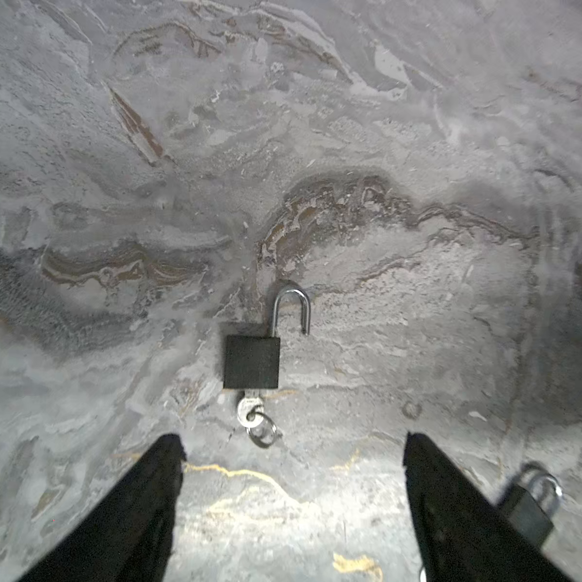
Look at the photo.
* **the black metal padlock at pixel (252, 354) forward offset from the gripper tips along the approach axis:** 9 centimetres
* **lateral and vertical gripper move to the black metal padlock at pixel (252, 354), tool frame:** Left by 2 centimetres and down by 4 centimetres
